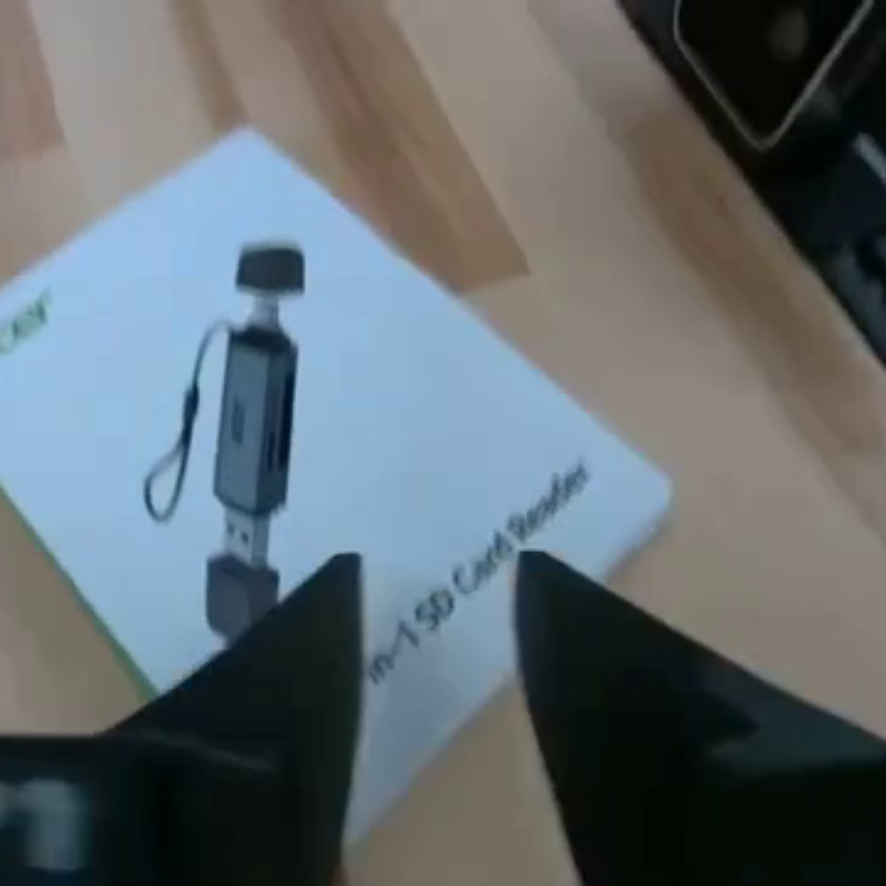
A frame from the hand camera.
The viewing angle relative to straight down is 26°.
